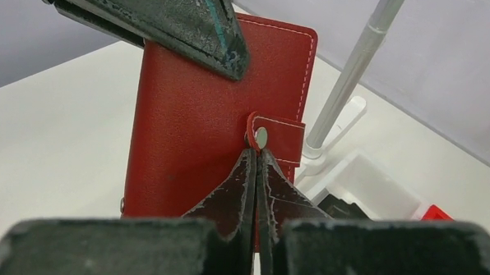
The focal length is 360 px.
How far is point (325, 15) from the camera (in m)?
0.74
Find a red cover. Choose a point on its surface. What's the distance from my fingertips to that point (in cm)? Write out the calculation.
Where the fingertips would meet: at (256, 155), depth ~ 15.0 cm
Red cover: at (197, 109), depth ~ 14.5 cm
Forward = object depth - fingertip depth = 14.5 - 15.0 = -0.5 cm
Right of the fingertips ~ -2.4 cm
Down from the fingertips ~ -1.9 cm
Straight-line distance = sqrt(forward**2 + right**2 + down**2) = sqrt((-0.5)**2 + (-2.4)**2 + (-1.9)**2) = 3.1 cm
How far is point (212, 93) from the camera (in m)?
0.15
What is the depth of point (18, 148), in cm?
47.3
